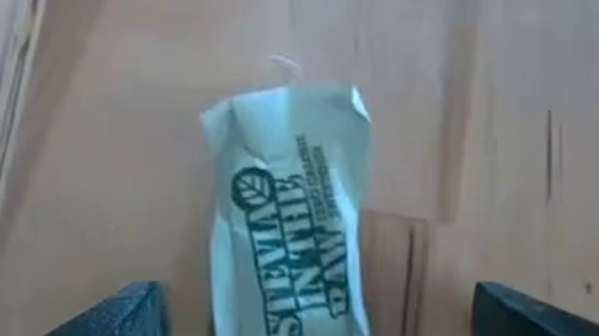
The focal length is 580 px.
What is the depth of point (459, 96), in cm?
11.5
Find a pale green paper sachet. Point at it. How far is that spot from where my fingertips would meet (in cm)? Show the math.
Where the fingertips would meet: pixel (324, 304), depth ≈ 10.9 cm
Pale green paper sachet: pixel (288, 132), depth ≈ 11.0 cm
Forward = object depth - fingertip depth = 11.0 - 10.9 = 0.1 cm
Right of the fingertips ≈ -0.7 cm
Down from the fingertips ≈ -3.2 cm
Straight-line distance = sqrt(forward^2 + right^2 + down^2) = sqrt(0.1^2 + (-0.7)^2 + (-3.2)^2) = 3.3 cm
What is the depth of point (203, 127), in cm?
11.4
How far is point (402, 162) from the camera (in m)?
0.114
